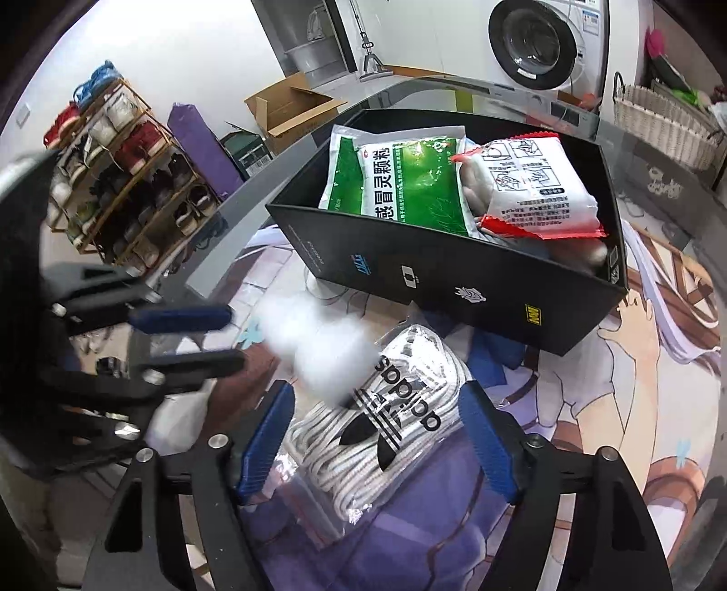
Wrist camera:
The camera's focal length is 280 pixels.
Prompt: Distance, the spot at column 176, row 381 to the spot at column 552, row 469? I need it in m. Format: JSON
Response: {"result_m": 0.136}

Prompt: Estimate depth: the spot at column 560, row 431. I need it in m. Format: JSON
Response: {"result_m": 0.115}

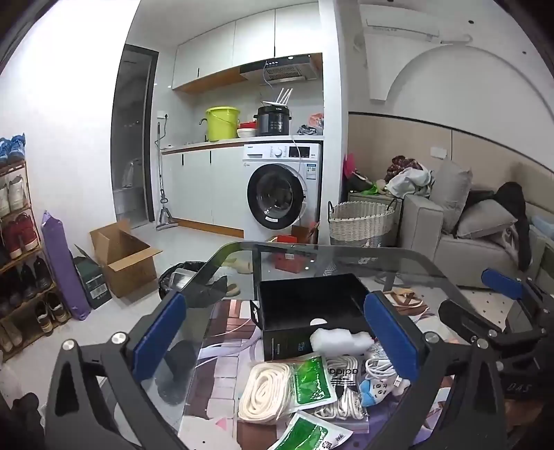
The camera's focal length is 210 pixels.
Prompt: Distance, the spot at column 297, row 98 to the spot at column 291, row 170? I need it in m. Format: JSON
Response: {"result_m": 1.011}

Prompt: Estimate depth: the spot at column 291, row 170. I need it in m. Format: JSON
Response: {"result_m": 1.390}

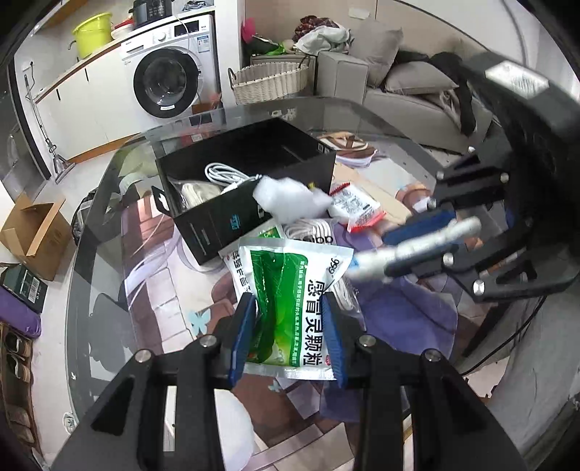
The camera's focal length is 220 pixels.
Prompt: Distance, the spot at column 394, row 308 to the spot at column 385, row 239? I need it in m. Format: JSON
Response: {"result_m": 0.078}

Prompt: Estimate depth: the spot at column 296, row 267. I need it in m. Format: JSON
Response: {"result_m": 0.124}

